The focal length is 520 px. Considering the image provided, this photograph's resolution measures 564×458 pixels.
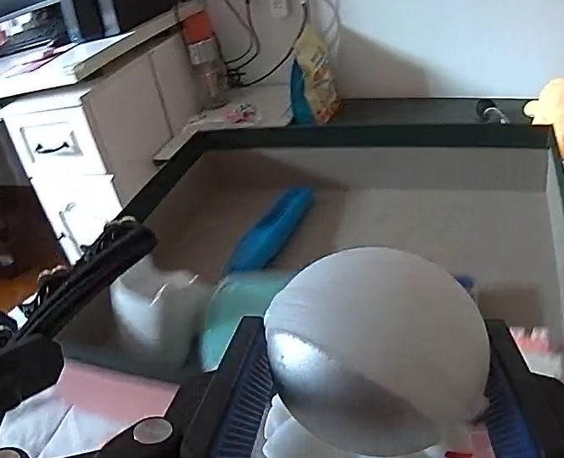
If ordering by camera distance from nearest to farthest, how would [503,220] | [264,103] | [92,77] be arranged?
[503,220], [92,77], [264,103]

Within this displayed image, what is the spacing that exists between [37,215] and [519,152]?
2.10 m

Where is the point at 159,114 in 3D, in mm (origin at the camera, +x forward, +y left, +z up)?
(1245, 308, 276)

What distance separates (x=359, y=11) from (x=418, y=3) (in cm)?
15.3

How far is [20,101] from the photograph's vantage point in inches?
42.69

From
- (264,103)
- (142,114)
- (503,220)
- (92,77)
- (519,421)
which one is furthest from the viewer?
(264,103)

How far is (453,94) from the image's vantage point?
1259 mm

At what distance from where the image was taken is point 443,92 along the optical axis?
4.160 feet

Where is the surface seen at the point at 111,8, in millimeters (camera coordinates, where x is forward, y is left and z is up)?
(1101, 414, 499)

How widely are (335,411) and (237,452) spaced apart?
0.79 inches

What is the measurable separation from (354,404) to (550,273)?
241 millimetres

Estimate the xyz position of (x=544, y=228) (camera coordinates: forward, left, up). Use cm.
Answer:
(31.6, -17.3, -0.1)

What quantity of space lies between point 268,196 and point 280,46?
3.370ft

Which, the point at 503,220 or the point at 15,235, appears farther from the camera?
the point at 15,235

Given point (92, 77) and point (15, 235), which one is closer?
point (92, 77)

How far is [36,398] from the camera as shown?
0.950ft

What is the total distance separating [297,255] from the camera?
349 mm

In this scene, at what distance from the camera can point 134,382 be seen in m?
0.23

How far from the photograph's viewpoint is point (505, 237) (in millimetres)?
318

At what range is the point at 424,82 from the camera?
1.27 m

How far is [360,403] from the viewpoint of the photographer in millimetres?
89

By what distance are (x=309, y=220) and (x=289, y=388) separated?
0.28 meters
